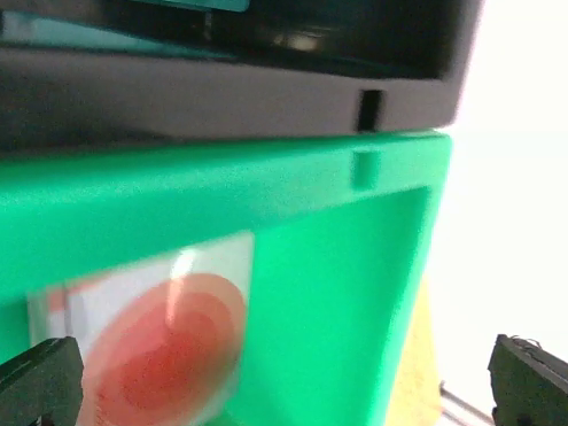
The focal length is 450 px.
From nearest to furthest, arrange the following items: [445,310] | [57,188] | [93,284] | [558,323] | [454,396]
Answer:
[57,188] → [93,284] → [558,323] → [445,310] → [454,396]

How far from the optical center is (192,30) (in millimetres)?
119

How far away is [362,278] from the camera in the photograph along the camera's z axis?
10.6 centimetres

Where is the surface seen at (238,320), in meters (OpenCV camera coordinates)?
(-0.014, 0.034, 0.142)

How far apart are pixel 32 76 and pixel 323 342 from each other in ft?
0.320

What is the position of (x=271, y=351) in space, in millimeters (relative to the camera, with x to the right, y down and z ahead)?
(-4, 41, 136)

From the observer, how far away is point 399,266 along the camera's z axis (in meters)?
0.099

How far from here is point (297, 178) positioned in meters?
0.064

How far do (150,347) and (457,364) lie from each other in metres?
0.412

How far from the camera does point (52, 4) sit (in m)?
0.096

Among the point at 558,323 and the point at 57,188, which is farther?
the point at 558,323

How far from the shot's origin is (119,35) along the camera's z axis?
107 millimetres

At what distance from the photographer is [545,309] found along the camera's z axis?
0.312 metres

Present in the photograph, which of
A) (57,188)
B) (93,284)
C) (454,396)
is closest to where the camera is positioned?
(57,188)

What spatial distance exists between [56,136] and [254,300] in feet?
0.334

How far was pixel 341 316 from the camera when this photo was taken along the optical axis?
0.114 m

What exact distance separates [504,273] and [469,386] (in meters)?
0.212

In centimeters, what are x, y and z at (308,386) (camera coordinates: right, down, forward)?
(0.7, 4.8, 12.7)

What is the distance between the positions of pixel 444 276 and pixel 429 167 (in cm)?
30.3

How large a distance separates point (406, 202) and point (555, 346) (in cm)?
31.2

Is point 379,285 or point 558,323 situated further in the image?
point 558,323

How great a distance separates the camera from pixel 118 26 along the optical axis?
10.7cm

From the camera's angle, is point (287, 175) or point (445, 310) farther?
point (445, 310)
